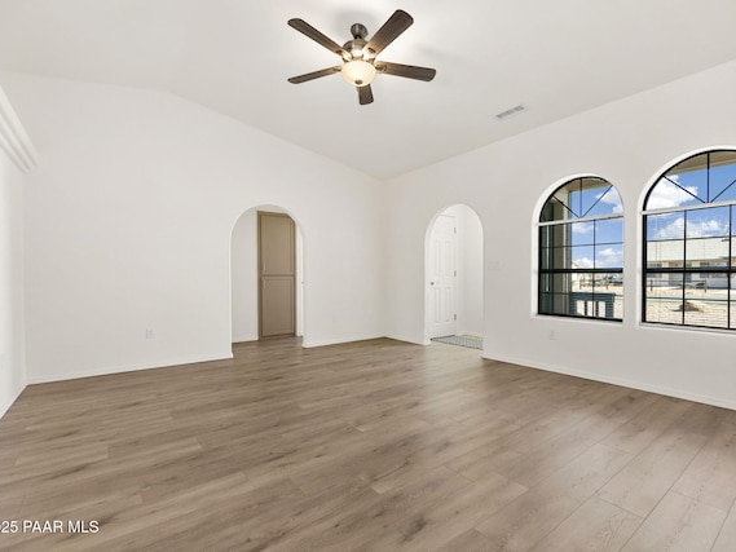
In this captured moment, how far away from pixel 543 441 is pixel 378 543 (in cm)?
152

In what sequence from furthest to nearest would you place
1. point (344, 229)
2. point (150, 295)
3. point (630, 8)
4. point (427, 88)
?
1. point (344, 229)
2. point (150, 295)
3. point (427, 88)
4. point (630, 8)

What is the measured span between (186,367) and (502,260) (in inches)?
168

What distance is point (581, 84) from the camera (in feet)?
11.8

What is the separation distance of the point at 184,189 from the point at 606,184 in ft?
16.8

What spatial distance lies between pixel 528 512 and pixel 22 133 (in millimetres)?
4865

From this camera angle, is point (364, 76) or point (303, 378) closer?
point (364, 76)

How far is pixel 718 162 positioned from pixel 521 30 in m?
2.19

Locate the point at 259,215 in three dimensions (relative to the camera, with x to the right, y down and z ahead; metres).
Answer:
(-1.91, -1.07, 6.79)

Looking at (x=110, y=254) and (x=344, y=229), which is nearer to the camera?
(x=110, y=254)

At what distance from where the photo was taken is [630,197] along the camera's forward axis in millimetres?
3750

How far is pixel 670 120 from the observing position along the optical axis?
344cm

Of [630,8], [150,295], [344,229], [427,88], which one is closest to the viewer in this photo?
[630,8]

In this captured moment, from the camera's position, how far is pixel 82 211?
448 centimetres

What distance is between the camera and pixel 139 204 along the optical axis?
15.7 feet

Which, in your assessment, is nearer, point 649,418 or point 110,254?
point 649,418

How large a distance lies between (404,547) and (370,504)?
34 cm

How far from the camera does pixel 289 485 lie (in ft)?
7.04

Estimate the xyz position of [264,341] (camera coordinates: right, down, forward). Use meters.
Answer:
(-1.77, 1.14, 6.62)

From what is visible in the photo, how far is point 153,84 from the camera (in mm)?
4730

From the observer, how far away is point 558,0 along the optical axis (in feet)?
8.93

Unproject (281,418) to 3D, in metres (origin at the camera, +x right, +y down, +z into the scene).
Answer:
(-0.70, 1.17, 3.15)

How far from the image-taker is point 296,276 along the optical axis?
7254 millimetres
